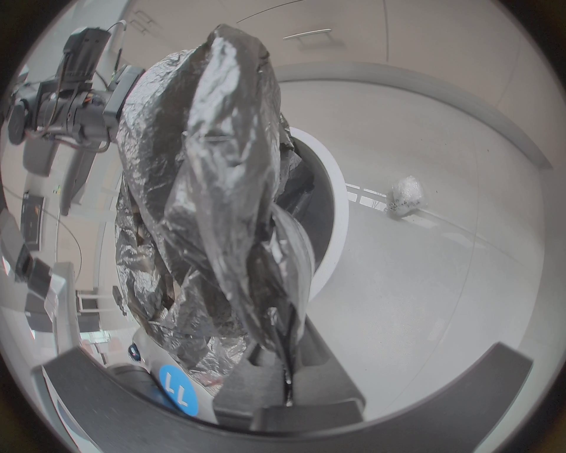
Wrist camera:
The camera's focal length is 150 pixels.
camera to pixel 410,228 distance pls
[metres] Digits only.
0.286
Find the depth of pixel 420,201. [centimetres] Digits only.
24.3
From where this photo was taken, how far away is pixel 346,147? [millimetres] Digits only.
374
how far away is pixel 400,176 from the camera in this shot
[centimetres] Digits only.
31.0
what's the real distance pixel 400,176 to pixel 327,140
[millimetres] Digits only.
222
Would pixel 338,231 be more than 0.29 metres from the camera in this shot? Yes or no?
no
